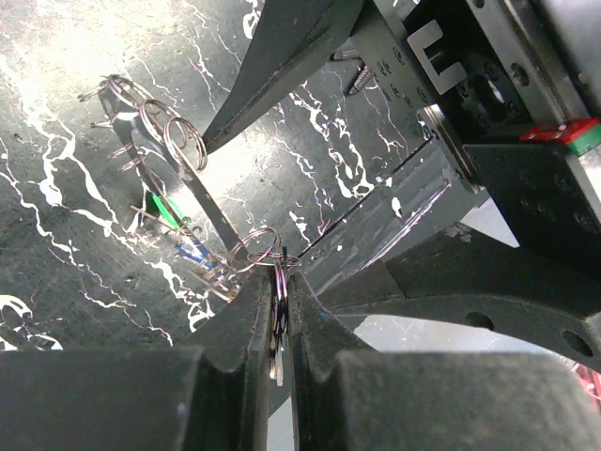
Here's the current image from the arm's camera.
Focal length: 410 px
[request] depth from camera for point <216, 290>
[reply] 14.8in.
[request] Please report the distance between the lens and point <129, 26>.
[reply] 12.1in.
[request] Point <152, 343> and point <246, 427>: which of them is farther from the lens?
[reply] Point <152, 343>.
[request] Assess if point <332, 192> is at a larger distance from the camera than point <243, 23>.
[reply] Yes.
[request] Camera-to-point <555, 123> range?
[reply] 3.6in.
